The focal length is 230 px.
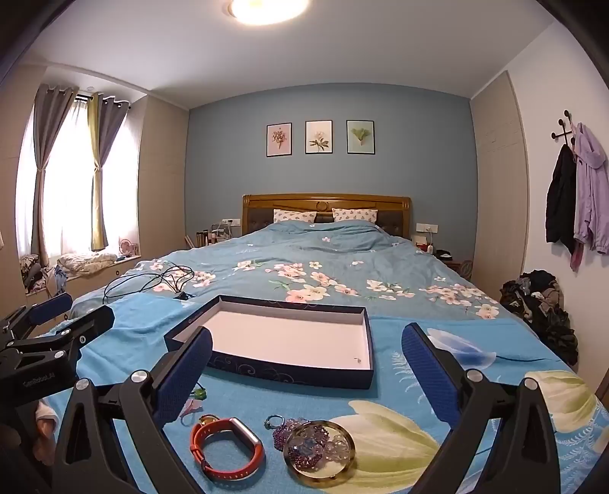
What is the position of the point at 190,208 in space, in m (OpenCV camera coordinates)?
(-1.523, -0.723, 2.755)

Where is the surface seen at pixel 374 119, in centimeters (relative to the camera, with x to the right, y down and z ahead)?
(73.1, -154.2, 207.9)

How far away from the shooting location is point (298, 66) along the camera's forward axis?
5.682 feet

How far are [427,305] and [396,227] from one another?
166.8 centimetres

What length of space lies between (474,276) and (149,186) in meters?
3.80

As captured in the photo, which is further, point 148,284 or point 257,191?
point 257,191

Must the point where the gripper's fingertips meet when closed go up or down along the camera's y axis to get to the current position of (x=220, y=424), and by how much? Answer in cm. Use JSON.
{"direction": "down", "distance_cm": 12.0}

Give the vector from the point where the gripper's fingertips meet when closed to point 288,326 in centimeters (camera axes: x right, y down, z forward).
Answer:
(-3.2, 7.7, 27.8)

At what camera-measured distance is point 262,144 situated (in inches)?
93.96

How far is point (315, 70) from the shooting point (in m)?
1.81

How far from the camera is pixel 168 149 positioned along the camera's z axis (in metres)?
2.26

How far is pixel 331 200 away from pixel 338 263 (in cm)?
130.7

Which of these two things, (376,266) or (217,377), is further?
(376,266)

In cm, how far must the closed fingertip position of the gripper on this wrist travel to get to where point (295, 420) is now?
14.8

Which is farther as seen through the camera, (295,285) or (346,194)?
(346,194)

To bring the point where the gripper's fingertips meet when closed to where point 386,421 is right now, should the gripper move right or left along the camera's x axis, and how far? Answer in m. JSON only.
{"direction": "right", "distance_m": 0.084}

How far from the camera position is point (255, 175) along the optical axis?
248.3 centimetres

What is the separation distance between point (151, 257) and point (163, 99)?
1.96m

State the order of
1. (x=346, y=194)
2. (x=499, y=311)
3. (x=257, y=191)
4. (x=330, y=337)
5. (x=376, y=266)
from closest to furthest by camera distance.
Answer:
(x=330, y=337)
(x=499, y=311)
(x=376, y=266)
(x=346, y=194)
(x=257, y=191)

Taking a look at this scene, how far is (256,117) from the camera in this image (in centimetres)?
232.0

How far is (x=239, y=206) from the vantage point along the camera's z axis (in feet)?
8.55

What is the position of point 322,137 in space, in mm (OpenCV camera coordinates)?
(179, -1348, 2242)

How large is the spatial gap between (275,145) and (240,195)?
70.1cm

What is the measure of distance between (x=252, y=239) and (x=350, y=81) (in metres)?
2.07

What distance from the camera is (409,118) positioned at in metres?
1.99

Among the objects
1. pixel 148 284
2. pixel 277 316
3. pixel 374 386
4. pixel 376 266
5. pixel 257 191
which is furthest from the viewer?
pixel 257 191

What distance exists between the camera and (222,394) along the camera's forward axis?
233 millimetres
